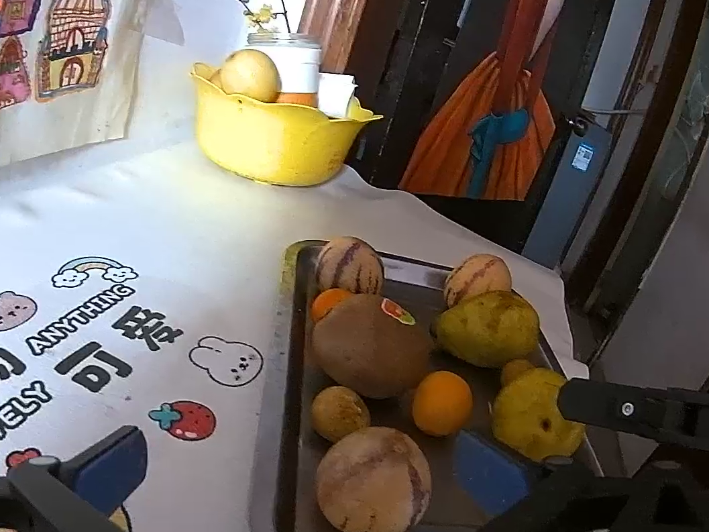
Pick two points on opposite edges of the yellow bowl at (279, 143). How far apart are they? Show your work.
Physical size ≈ 16.3 cm
Edges: (196, 114), (349, 150)
Size in the image = √((349 − 196)² + (150 − 114)²) = 157 px
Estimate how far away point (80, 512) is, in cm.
7.2
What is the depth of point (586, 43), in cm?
104.5
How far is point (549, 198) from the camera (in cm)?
170.1
